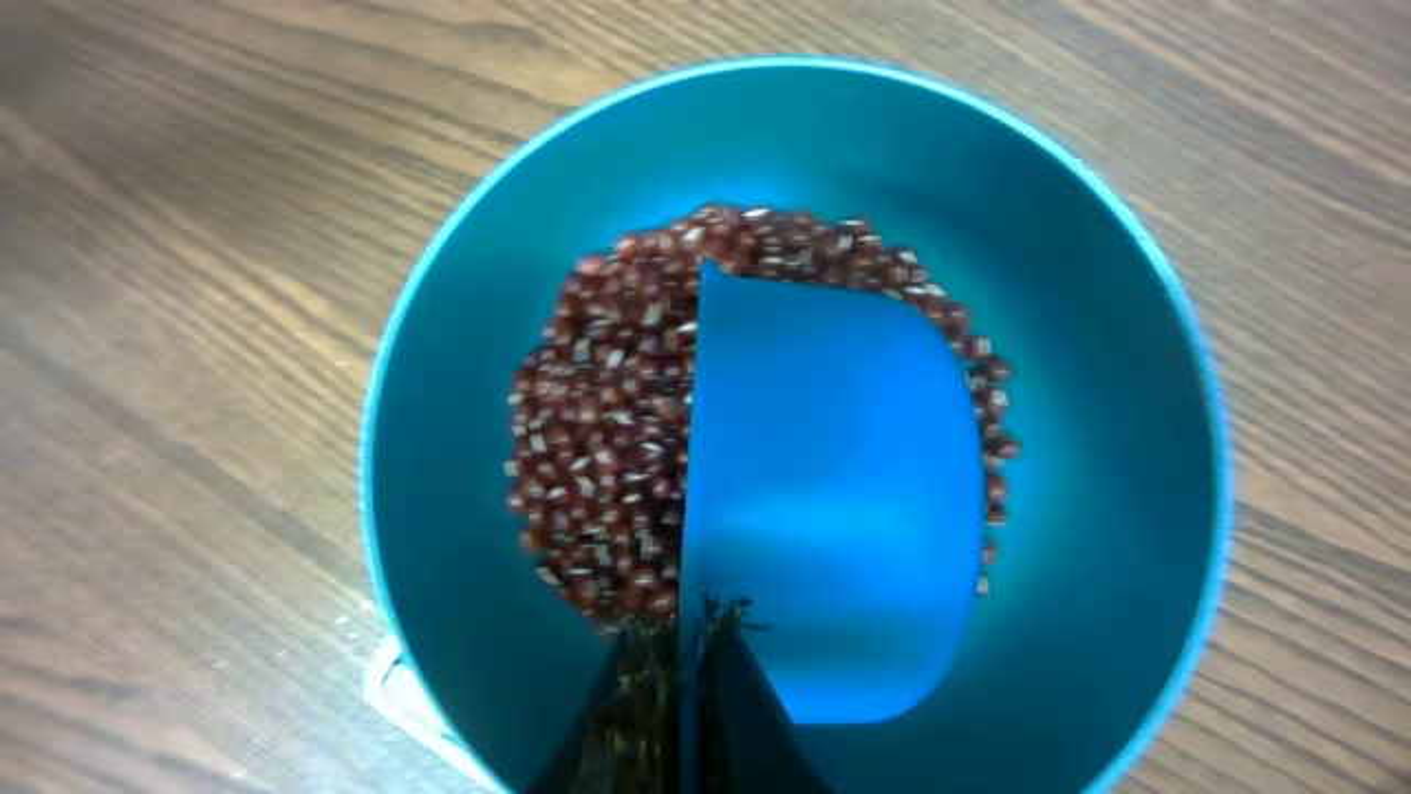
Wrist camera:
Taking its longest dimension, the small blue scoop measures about 7.0 cm.
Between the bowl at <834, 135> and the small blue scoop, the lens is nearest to the small blue scoop.
